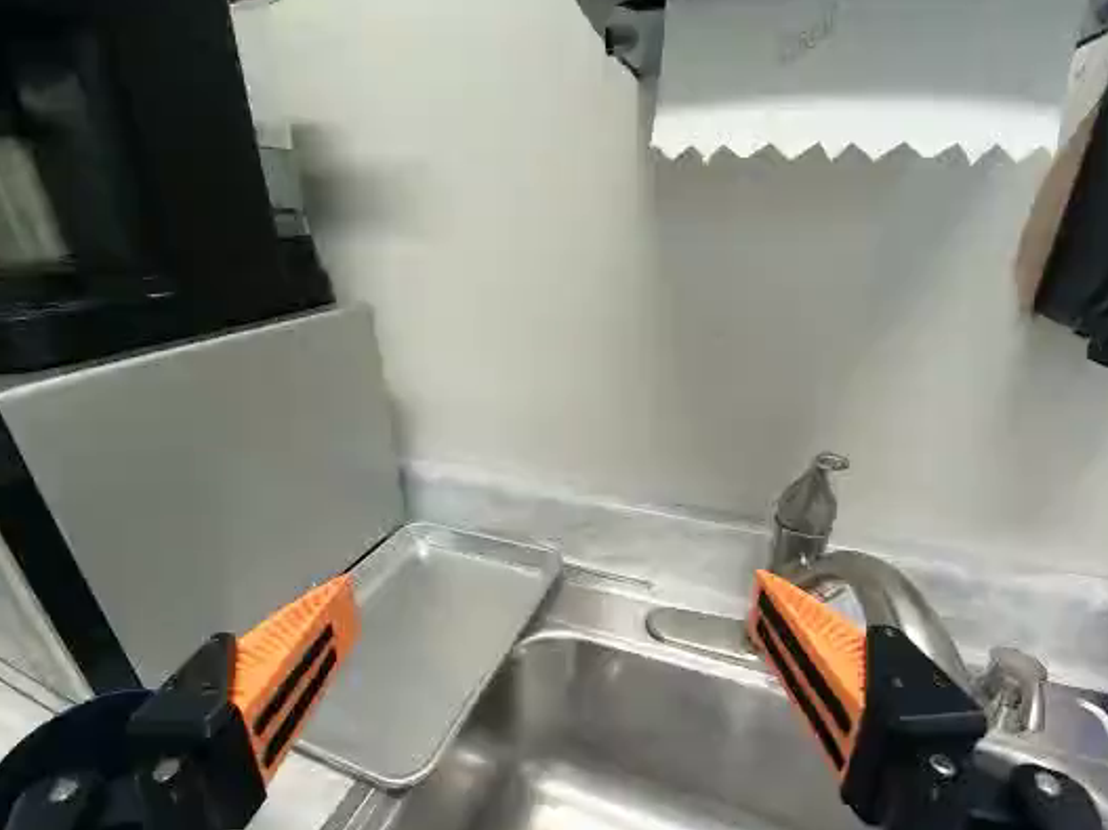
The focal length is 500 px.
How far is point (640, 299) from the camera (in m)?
0.52
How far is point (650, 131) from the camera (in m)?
0.45
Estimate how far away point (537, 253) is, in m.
0.54
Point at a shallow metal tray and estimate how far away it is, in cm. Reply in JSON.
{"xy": [448, 597], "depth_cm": 61.1}
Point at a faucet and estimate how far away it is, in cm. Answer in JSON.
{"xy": [1008, 688], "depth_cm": 43.2}
